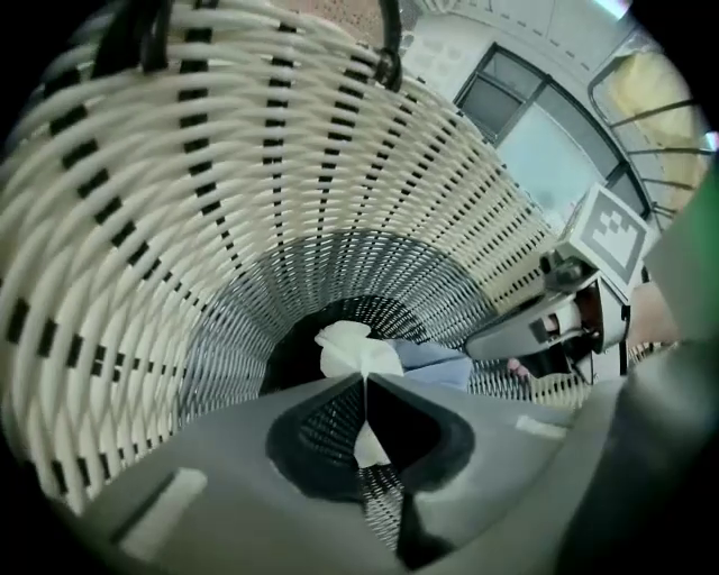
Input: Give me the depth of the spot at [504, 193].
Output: I'd estimate 5.9 inches.
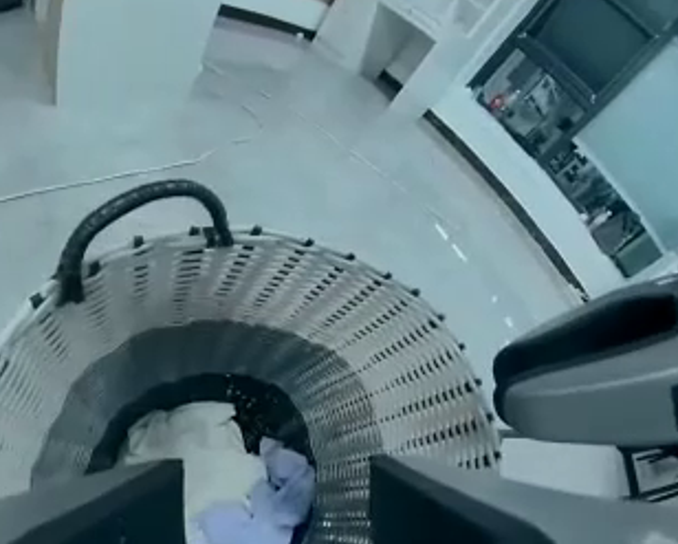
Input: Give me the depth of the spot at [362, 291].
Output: I'd estimate 13.3 inches.
